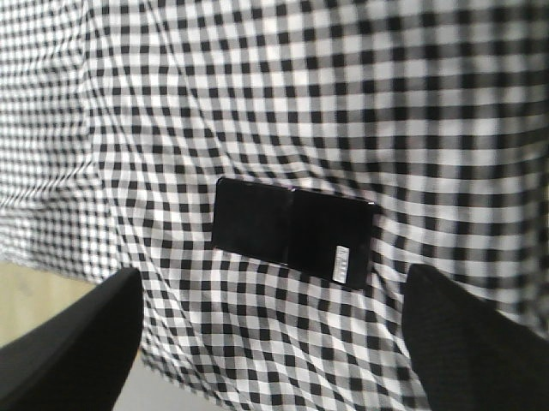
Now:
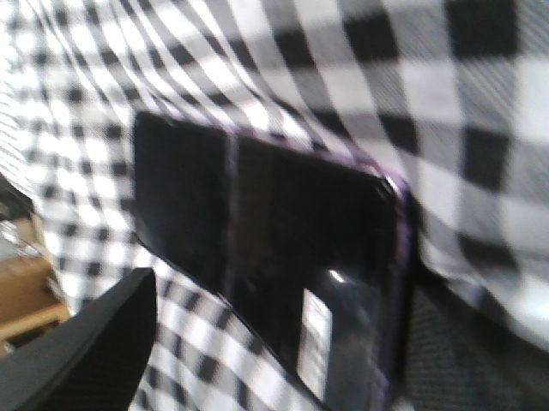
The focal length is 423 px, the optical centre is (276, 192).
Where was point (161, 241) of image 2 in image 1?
[238, 242]
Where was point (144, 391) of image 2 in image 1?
[231, 322]
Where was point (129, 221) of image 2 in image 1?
[206, 236]
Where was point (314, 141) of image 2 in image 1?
[336, 191]
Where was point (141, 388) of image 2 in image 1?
[224, 322]
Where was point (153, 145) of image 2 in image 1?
[233, 194]
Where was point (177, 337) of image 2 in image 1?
[251, 286]
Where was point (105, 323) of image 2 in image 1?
on the gripper
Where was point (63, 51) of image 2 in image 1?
[174, 148]
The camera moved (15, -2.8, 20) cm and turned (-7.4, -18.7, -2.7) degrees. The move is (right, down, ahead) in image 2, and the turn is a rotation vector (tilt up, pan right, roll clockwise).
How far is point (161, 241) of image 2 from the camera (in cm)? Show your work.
Match in image 1: (238, 242)
Lens distortion: small
Without the rotation = (238, 242) rotated by (7.4, 18.7, 2.7) degrees = (377, 189)
Disparity in x = 377 - 161 = 216 px
Pixels from centre = 377 - 276 = 101 px
Depth = (focal length * move right - pixels from centre * move ahead) / disparity = (423 * 15 - 101 * 20) / 216 = (6345 - 2020) / 216 = 4325 / 216 = 20.0 cm
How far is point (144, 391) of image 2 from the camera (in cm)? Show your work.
Match in image 1: (231, 322)
Lens distortion: small
Without the rotation = (231, 322) rotated by (7.4, 18.7, 2.7) degrees = (365, 266)
Disparity in x = 365 - 144 = 221 px
Pixels from centre = 365 - 276 = 89 px
Depth = (focal length * move right - pixels from centre * move ahead) / disparity = (423 * 15 - 89 * 20) / 221 = (6345 - 1780) / 221 = 4565 / 221 = 20.7 cm
